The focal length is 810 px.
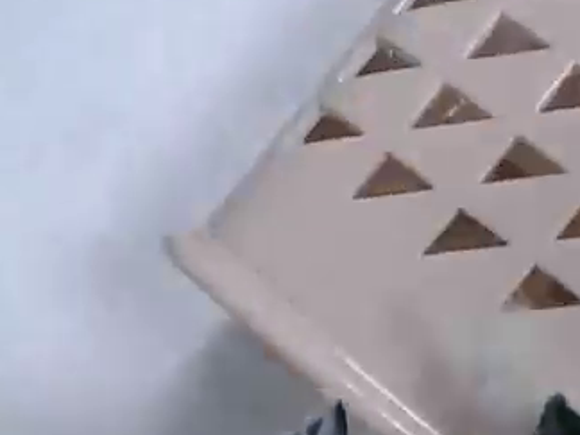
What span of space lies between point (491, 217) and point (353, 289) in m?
0.030

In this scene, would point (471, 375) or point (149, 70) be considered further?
point (149, 70)

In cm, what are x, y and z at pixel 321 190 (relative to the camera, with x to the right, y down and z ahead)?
(0.6, -0.5, 16.2)

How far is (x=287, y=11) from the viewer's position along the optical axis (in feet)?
0.713

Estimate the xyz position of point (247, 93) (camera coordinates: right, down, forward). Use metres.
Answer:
(-0.010, -0.032, 0.215)

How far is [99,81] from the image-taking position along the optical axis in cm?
22.6

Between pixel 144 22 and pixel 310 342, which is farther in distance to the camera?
pixel 144 22

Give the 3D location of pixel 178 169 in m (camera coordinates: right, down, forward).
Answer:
(-0.028, -0.012, 0.216)

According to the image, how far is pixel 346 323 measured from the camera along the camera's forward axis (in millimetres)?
151

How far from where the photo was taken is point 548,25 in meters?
0.165

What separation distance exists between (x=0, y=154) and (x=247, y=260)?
3.87 inches

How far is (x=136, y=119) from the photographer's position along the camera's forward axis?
22.1cm

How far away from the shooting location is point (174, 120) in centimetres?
21.9

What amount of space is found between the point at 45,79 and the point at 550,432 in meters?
0.167

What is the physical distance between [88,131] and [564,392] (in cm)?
14.3

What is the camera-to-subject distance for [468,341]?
0.474 feet

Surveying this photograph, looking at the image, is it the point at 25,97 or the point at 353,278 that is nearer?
the point at 353,278

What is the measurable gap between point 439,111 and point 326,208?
1.18 inches

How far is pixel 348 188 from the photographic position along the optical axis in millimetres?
161

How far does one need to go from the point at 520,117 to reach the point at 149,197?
10.1 centimetres

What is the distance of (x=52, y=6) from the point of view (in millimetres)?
234
